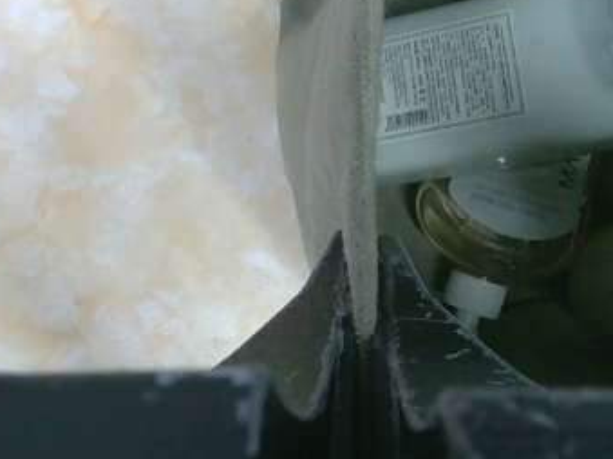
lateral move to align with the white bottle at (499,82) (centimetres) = 5.6 to the right
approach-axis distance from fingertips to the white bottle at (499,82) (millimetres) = 143
